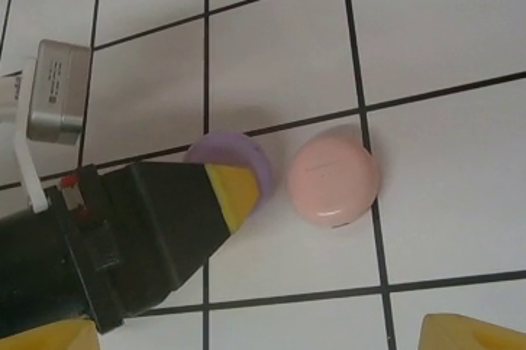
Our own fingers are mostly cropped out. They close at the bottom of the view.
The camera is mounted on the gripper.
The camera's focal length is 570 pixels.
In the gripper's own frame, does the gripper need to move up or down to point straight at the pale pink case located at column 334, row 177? Down
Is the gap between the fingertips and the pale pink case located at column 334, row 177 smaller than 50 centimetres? Yep
